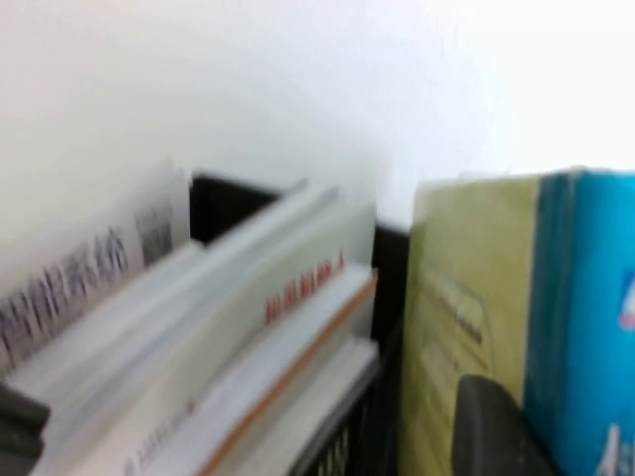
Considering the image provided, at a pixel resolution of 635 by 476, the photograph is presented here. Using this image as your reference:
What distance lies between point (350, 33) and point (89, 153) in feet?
0.731

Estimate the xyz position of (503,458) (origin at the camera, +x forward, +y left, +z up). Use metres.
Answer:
(0.081, -0.026, -0.029)

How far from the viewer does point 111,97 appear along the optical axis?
18.63 inches

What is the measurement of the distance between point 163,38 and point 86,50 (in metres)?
0.057

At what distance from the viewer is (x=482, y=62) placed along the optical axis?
40.8 centimetres

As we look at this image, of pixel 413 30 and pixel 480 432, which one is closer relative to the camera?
pixel 480 432

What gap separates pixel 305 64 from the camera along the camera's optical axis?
1.475ft

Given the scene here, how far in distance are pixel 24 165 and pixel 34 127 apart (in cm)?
2.9

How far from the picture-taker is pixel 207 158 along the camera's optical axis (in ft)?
1.645

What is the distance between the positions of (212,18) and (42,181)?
0.179 meters

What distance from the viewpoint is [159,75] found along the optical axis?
0.478m

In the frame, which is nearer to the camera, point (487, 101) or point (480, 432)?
point (480, 432)

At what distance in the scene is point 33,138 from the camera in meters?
0.446

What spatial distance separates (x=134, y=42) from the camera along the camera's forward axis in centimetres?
46.3

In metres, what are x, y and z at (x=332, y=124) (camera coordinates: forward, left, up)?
(0.460, -0.018, 0.093)

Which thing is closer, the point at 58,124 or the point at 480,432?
the point at 480,432

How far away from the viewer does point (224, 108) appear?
47.9cm

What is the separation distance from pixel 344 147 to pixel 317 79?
5.5 cm

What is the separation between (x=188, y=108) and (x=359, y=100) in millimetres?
140

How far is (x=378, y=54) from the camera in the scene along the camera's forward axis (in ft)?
1.414

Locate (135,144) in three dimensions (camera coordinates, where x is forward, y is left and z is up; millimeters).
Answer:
(494, 143, 83)
